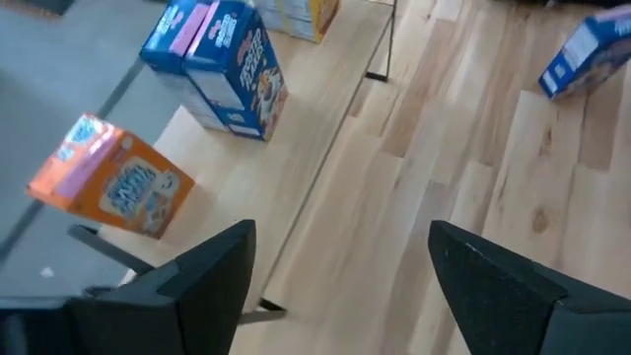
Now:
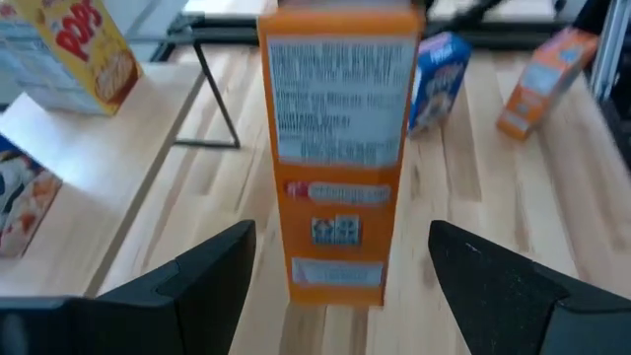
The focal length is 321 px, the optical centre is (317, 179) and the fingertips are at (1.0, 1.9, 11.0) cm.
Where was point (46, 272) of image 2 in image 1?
[287, 156]
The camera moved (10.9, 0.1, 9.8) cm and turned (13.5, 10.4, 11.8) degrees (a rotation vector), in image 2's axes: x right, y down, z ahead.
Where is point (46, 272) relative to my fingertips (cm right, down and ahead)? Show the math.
In image 1: (287, 156)
Lens distortion: small
Without the rotation = (287, 156) rotated by (-13.5, -10.4, -11.8) degrees = (230, 246)
Shift in x = 230 - 46 = 184 px
Pixels from centre = 230 - 317 = -87 px
Depth = (focal length * move right - pixels from centre * move ahead) / shift = (321 * 10.9 - (-87) * 9.8) / 184 = (3498.9 - (-852.6)) / 184 = 4351.5 / 184 = 23.6 cm
Right of the camera ~ -20.2 cm
Down from the camera ~ 6.9 cm
From the fingertips = (right, down, depth) - fingertips = (-20.2, 6.9, 23.6) - (1.0, 1.9, 11.0) = (-21.2, 5.0, 12.6) cm
If I closed now, would that point be between the fingertips? no
